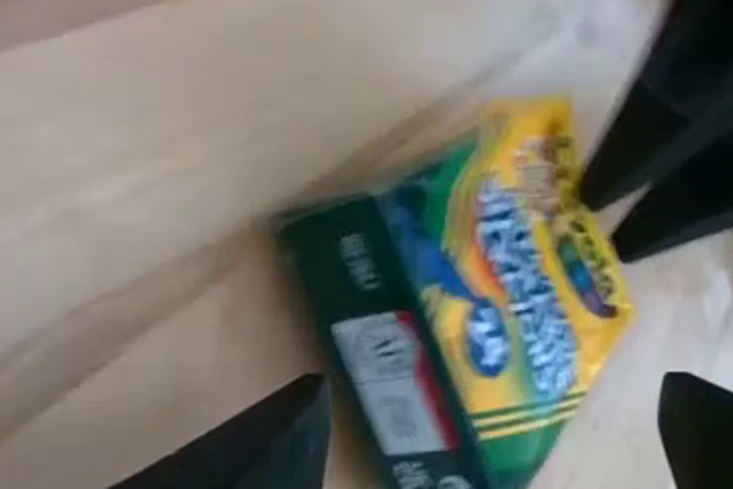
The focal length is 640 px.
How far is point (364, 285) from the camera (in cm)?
12.7
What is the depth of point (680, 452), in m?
0.099
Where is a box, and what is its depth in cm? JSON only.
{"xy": [453, 263], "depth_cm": 13.4}
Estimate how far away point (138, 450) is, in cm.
10.6
